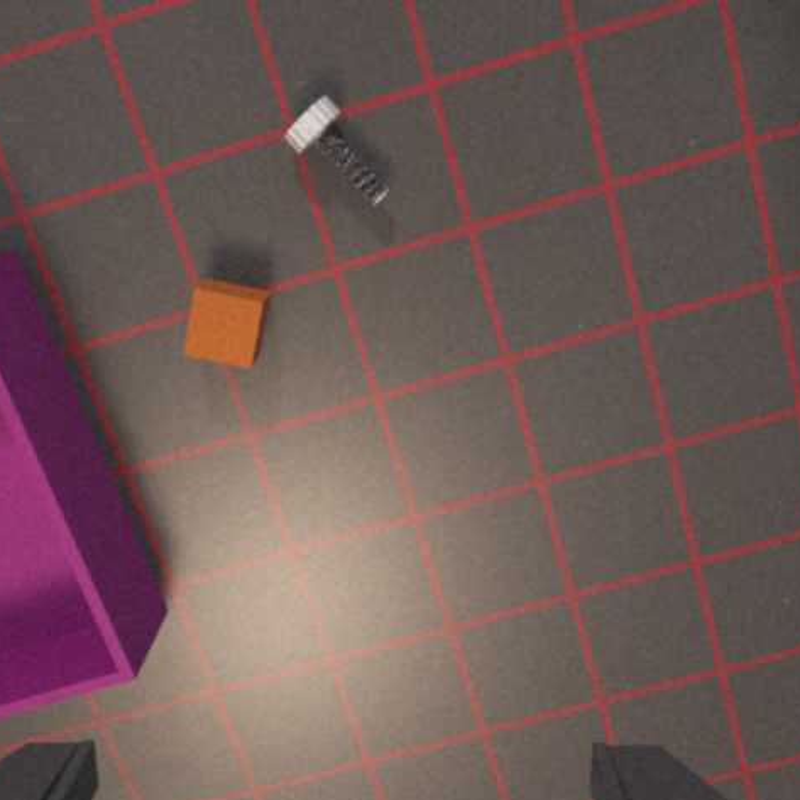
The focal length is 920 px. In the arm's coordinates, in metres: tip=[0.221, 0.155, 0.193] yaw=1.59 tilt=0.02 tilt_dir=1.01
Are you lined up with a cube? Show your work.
Cube: pixel (227, 323)
Where the gripper would land: (371, 408)
Gap right in the image ≈ -0.047 m
Gap up in the image ≈ 0.036 m
Image right, in the arm's axes = (cos(yaw), sin(yaw)) = (cos(1.59), sin(1.59)) = (-0.019, 1.000)
Image up, in the arm's axes = (-sin(yaw), cos(yaw)) = (-1.000, -0.019)
Move = gap right × image right + gap up × image up = -0.047 × (-0.019, 1.000) + 0.036 × (-1.000, -0.019) = (-0.035, -0.048) m
Goal = tip + move = (0.221, 0.155) + (-0.035, -0.048) = (0.186, 0.107) m
Distance to move = √((-0.035)² + (-0.048)²) = 0.059 m
Lined up (within 0.02 m)? 0.059 ≥ 0.02, so no
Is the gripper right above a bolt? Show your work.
Bolt: pixel (332, 146)
Where the gripper would land: (371, 408)
Gap right in the image ≈ -0.011 m
Gap up in the image ≈ 0.092 m
Image right, in the arm's axes = (cos(yaw), sin(yaw)) = (cos(1.59), sin(1.59)) = (-0.019, 1.000)
Image up, in the arm's axes = (-sin(yaw), cos(yaw)) = (-1.000, -0.019)
Move = gap right × image right + gap up × image up = -0.011 × (-0.019, 1.000) + 0.092 × (-1.000, -0.019) = (-0.092, -0.013) m
Goal = tip + move = (0.221, 0.155) + (-0.092, -0.013) = (0.129, 0.142) m
Distance to move = √((-0.092)² + (-0.013)²) = 0.093 m
Lined up (within 0.02 m)? 0.093 ≥ 0.02, so no
